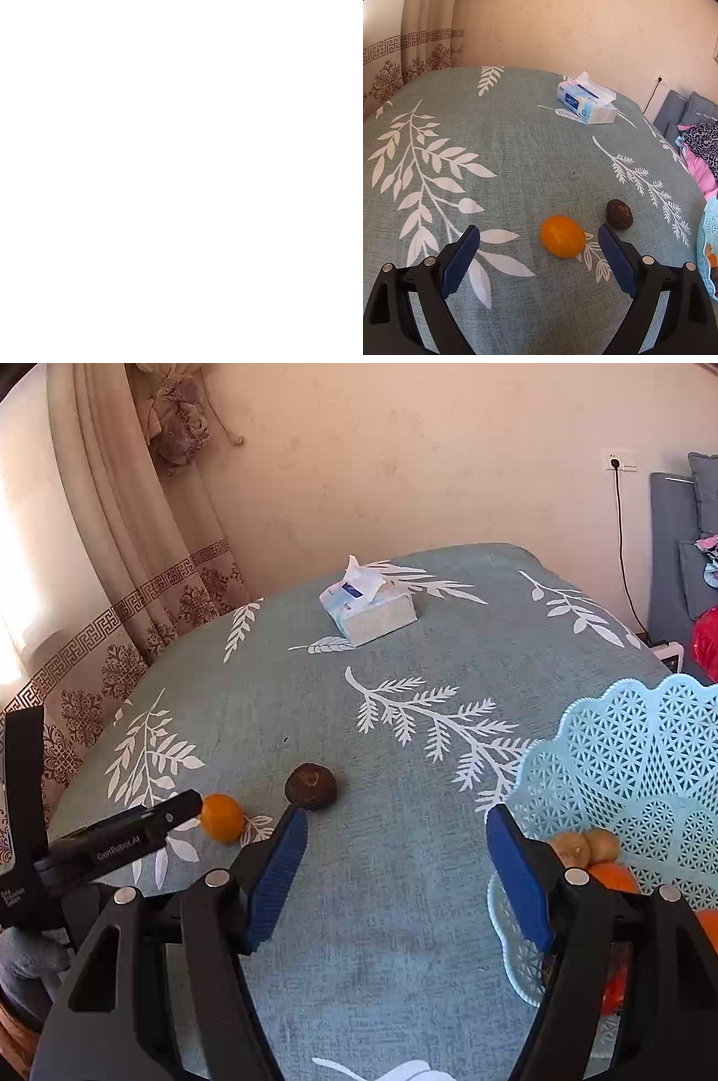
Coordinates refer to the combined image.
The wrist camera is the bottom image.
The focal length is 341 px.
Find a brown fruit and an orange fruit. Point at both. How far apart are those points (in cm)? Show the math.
Brown fruit: pixel (310, 785), depth ~ 24.8 cm
Orange fruit: pixel (222, 818), depth ~ 23.6 cm
Difference across the image ~ 7.6 cm
Depth difference = 24.8 - 23.6 = 1.2 cm
Total distance = sqrt(difference across the image**2 + depth difference**2) = sqrt(7.6**2 + 1.2**2) = 7.7 cm
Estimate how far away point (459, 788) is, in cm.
23.6
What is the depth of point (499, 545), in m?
0.525
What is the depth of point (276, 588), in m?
1.163
